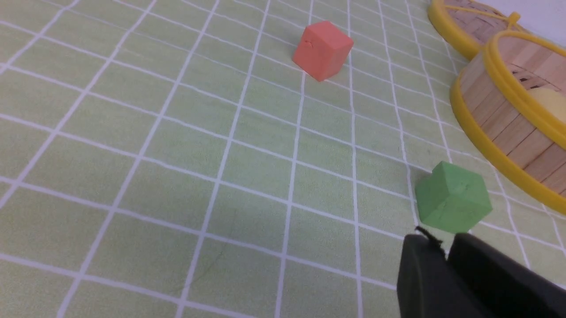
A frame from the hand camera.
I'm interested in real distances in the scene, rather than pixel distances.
Could you work out the distance between the spot at (182, 270) and the spot at (185, 282)? Answer in a sentence.
Answer: Going straight from the spot at (182, 270) to the spot at (185, 282) covers 6 millimetres.
Distance from the spot at (451, 300) to the spot at (430, 104)? Answer in a sentence.
Answer: The vector from the spot at (430, 104) to the spot at (451, 300) has a length of 364 millimetres.
camera to the spot at (30, 272) distance pls
Answer in a sentence.
Answer: Relative to the camera, the spot at (30, 272) sits at a depth of 177 millimetres.
i need the depth for the spot at (200, 79)
Tell me briefly.
Answer: The depth at the spot at (200, 79) is 307 millimetres.
